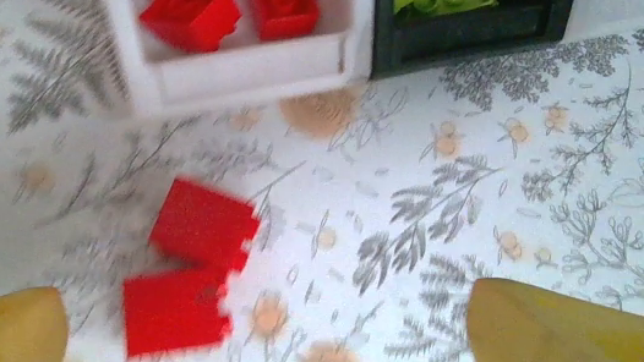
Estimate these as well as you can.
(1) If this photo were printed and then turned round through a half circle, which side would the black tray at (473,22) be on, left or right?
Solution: left
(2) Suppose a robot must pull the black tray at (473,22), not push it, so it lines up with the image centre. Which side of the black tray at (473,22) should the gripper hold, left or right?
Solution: left
